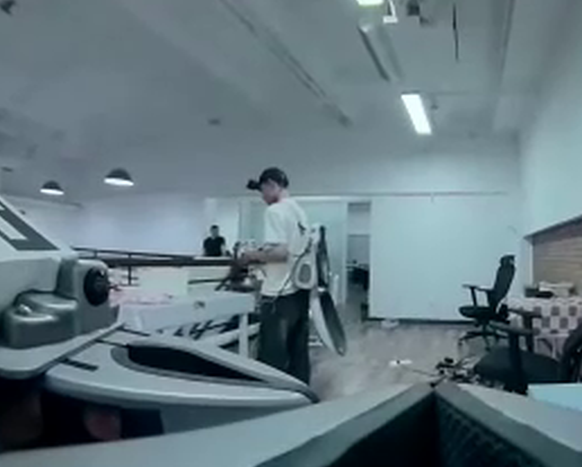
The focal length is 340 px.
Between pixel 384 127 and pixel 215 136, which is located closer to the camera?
pixel 384 127

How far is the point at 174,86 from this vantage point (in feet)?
17.106

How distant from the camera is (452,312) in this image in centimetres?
495.4

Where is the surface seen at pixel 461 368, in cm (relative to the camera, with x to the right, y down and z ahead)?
(146.1, 128.3, 273.3)

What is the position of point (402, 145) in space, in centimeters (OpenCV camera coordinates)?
(181.5, -150.9, 545.9)

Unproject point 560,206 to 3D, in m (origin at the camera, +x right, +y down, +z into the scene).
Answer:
(2.346, -0.232, 2.366)

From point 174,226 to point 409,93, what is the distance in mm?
4904

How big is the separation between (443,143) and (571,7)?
136.44 inches

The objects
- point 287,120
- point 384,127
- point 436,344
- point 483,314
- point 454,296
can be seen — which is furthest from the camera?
point 287,120

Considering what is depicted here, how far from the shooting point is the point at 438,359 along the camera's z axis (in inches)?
131.89

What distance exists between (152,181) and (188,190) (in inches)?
39.80

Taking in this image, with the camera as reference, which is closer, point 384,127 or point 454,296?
point 454,296

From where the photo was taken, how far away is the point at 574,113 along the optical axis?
6.211 ft

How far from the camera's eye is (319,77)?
14.836 ft

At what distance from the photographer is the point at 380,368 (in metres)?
3.273

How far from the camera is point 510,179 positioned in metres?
4.548

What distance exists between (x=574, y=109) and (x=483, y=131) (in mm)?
3151

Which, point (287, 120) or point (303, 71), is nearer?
point (303, 71)

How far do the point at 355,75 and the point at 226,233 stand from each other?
3.622m

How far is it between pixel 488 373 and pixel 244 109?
5396mm

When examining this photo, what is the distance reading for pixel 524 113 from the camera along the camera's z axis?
12.640 feet

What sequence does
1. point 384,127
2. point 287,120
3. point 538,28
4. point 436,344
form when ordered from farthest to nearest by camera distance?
point 287,120, point 384,127, point 436,344, point 538,28

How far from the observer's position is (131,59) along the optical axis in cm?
449.9
